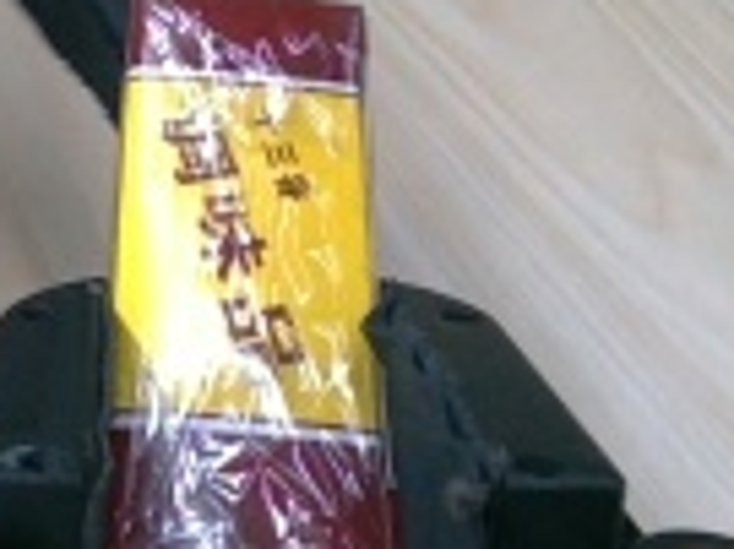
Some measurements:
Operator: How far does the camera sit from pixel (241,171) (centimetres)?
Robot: Roughly 10.6 centimetres.
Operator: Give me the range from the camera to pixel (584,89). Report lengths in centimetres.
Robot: I'd estimate 31.2 centimetres.
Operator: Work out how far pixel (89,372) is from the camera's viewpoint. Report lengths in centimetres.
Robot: Somewhere near 8.4 centimetres.
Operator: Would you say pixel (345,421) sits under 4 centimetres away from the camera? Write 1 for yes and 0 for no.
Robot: 0
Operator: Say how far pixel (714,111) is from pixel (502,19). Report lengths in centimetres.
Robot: About 5.8 centimetres.
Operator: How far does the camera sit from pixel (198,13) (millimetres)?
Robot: Its depth is about 121 millimetres.
